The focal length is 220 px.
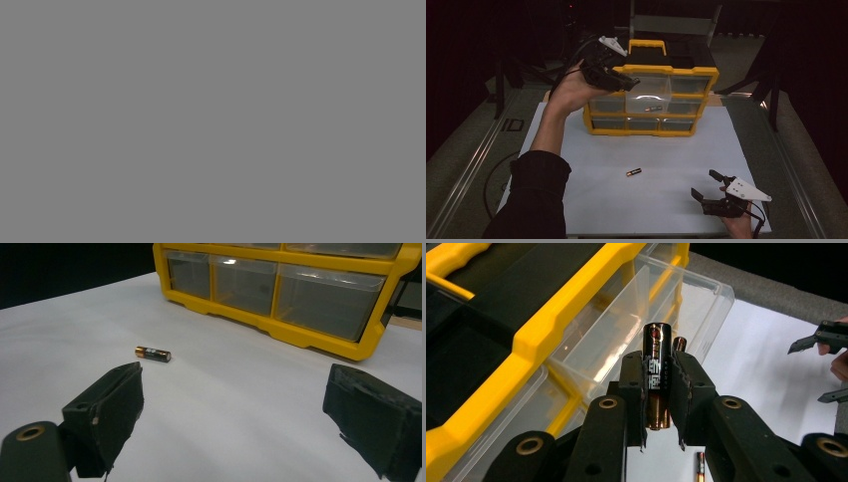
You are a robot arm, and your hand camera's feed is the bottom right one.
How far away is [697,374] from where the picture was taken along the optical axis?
8.4 centimetres

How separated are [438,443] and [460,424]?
0.036ft

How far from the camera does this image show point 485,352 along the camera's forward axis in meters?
0.134

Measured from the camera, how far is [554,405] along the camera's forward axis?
191 millimetres

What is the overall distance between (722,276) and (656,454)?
125.7cm

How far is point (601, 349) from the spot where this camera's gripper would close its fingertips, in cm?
8.7

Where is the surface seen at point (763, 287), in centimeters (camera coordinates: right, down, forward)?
(73.8, -43.6, 124.3)

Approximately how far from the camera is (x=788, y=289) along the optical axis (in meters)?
1.217

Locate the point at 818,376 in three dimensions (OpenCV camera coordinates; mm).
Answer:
(368, 29, 430)

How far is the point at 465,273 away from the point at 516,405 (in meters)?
0.132

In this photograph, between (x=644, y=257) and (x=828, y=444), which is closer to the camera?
(x=828, y=444)

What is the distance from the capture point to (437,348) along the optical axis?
0.137 meters

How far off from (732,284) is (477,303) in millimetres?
1388

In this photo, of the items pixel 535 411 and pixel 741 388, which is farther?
pixel 741 388

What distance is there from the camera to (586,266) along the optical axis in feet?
0.503

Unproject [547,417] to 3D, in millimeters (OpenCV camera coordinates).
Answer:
(-79, 49, 190)

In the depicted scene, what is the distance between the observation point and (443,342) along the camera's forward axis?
0.455ft

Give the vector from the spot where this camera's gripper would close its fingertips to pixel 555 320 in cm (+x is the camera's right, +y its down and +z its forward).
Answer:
(-6.0, -3.3, 2.1)

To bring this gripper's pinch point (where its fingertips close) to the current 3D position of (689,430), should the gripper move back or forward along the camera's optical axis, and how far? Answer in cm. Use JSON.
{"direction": "back", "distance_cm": 3.3}

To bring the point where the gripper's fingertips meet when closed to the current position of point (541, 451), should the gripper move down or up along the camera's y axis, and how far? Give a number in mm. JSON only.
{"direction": "down", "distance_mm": 16}

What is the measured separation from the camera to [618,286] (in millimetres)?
208

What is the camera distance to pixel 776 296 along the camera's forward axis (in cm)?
120.3

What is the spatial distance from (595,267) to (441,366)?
0.116 metres

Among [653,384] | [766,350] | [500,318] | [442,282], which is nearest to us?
[653,384]

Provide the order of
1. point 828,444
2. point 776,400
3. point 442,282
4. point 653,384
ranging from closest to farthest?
point 828,444 < point 653,384 < point 442,282 < point 776,400

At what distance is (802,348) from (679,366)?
0.359 metres

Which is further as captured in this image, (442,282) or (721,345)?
(721,345)
